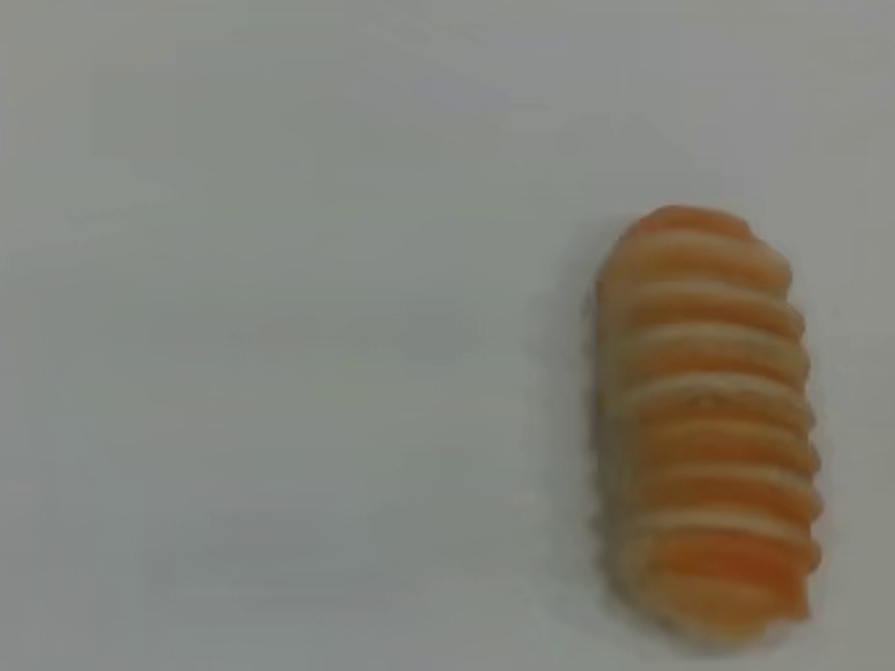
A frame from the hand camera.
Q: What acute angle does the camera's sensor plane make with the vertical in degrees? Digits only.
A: 57
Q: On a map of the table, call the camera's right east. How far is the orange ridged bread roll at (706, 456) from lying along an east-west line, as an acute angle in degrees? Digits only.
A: 90
